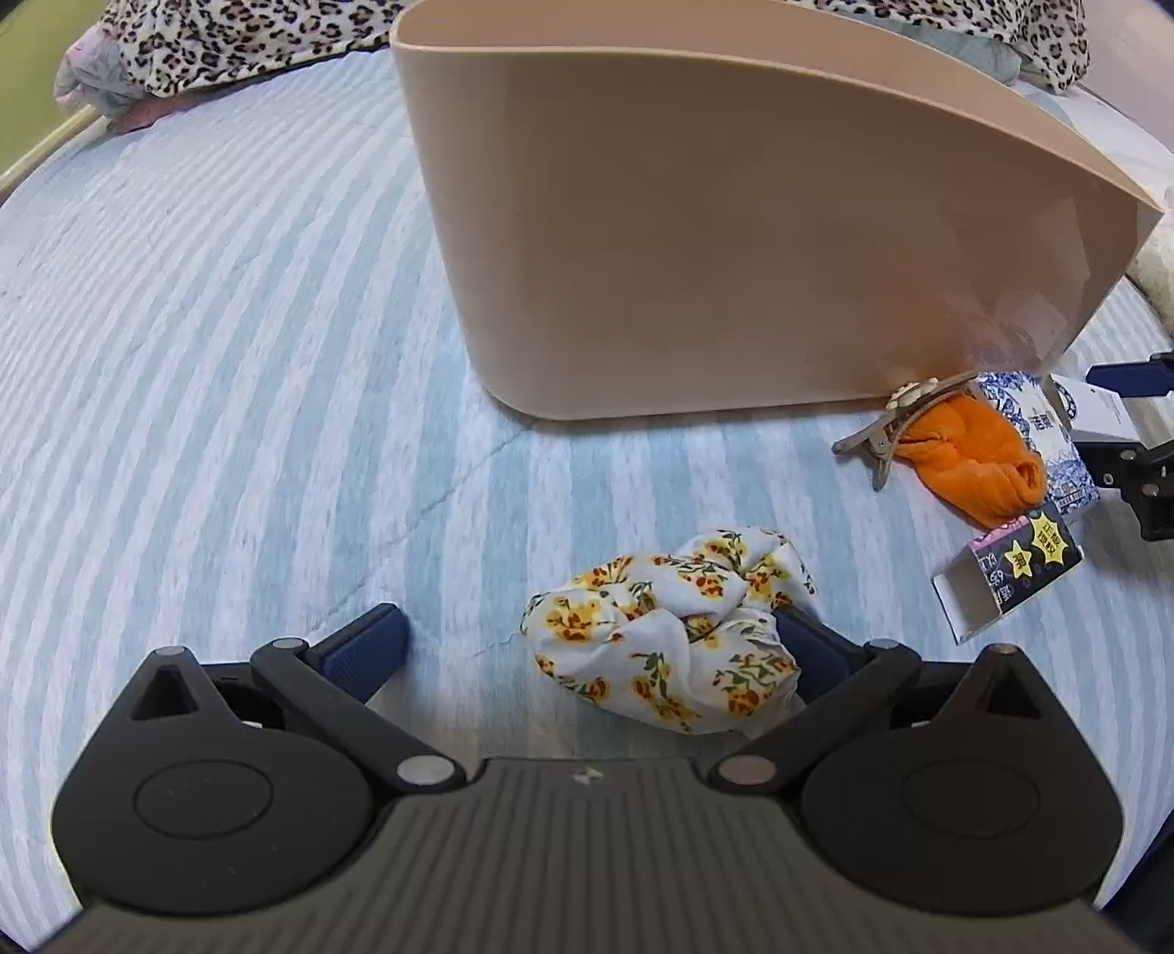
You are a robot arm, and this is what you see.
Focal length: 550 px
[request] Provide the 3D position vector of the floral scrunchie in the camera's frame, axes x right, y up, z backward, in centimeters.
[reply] (1.8, -3.3, -10.9)
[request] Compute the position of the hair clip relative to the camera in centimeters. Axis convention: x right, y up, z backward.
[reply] (9.8, 1.7, -16.0)
